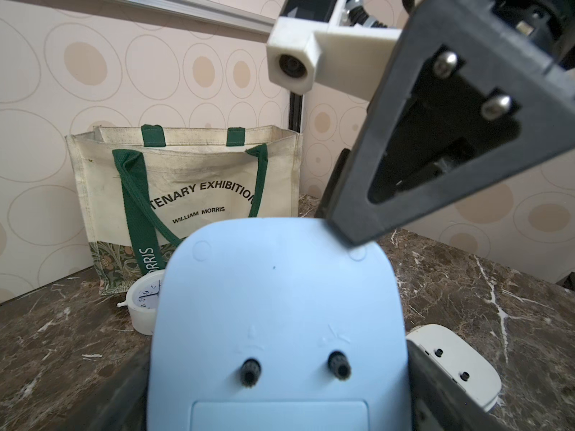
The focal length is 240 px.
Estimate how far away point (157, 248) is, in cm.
36.6
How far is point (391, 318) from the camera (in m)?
0.08
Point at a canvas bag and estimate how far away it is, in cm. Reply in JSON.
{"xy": [163, 181], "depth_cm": 31.5}
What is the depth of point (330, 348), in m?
0.08
